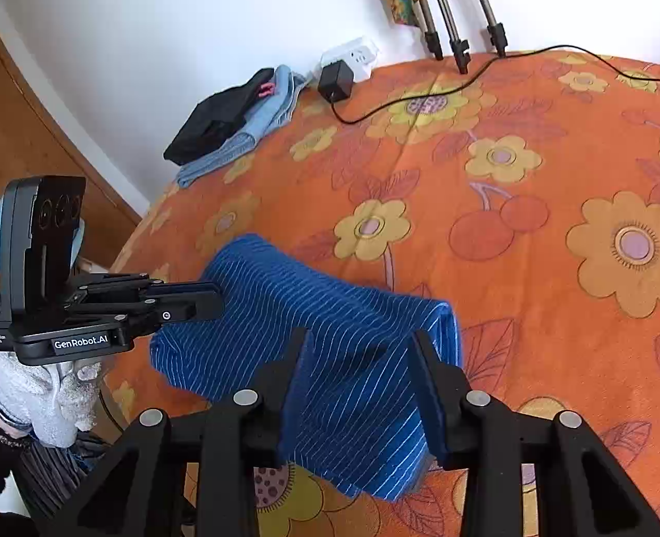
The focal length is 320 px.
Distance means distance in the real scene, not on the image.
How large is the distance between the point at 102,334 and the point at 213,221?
289 millimetres

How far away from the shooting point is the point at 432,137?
11.56 inches

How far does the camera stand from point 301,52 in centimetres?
51.8

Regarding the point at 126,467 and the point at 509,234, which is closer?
the point at 126,467

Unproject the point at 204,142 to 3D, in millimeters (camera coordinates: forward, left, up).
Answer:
(452, 203, 197)

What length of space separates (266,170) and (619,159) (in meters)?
0.41

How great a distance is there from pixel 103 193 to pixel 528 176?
6.398 feet

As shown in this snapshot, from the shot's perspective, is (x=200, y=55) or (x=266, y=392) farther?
(x=200, y=55)

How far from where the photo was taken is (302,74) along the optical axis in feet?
1.85

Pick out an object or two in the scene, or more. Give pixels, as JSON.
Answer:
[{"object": "pants", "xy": [332, 344]}]

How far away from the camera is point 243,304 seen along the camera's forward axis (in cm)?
19.3

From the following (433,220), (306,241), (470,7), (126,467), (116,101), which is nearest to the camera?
(126,467)

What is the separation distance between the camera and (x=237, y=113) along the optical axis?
43.6 cm

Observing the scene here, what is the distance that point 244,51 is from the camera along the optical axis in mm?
557

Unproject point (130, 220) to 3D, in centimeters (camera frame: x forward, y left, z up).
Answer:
(163.9, 120.9, 27.4)

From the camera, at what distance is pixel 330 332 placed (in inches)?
5.96

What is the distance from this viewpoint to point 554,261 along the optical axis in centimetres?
16.6

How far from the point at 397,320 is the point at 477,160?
187mm
